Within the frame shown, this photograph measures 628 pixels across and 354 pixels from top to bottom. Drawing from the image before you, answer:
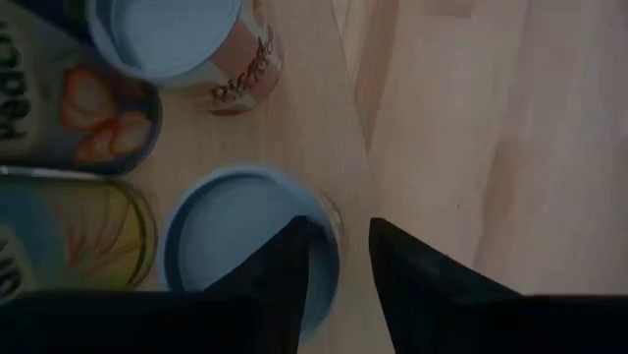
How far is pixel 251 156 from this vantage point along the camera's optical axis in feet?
0.55

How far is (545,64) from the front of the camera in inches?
11.26

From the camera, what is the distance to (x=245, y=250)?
11.0cm

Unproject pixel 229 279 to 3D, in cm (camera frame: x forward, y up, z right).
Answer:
(6.3, -2.0, -1.7)

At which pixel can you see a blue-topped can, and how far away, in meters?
(231, 231), 0.110 meters

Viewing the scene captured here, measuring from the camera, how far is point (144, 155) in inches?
6.74

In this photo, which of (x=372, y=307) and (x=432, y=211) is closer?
(x=372, y=307)

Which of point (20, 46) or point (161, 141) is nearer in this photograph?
point (20, 46)

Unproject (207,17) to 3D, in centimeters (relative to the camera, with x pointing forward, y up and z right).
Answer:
(12.0, 6.2, -4.1)

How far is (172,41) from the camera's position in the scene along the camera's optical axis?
123mm

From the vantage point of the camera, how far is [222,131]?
171 mm

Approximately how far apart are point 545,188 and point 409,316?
0.891ft

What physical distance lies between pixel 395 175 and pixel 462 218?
7.1cm

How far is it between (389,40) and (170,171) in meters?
0.24

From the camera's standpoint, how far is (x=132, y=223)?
5.92 inches

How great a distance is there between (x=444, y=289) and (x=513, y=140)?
27.7 cm

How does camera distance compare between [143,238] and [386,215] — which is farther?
[386,215]

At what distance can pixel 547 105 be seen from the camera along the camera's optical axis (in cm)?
28.3
